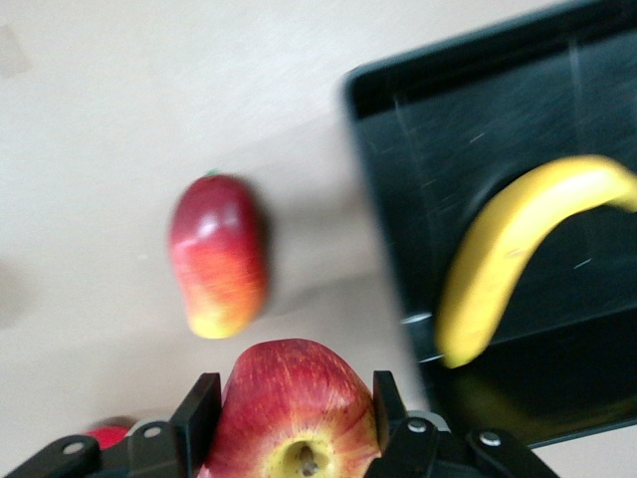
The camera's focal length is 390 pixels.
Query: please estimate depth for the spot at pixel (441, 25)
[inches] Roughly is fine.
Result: 10in
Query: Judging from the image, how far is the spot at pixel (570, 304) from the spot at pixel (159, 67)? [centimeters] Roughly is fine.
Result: 37cm
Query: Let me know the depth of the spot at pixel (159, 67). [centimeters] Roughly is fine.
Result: 27cm
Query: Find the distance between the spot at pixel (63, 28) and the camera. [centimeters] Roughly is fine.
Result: 26cm
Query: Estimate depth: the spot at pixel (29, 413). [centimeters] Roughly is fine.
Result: 35cm
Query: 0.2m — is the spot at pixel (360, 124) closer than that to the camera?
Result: no
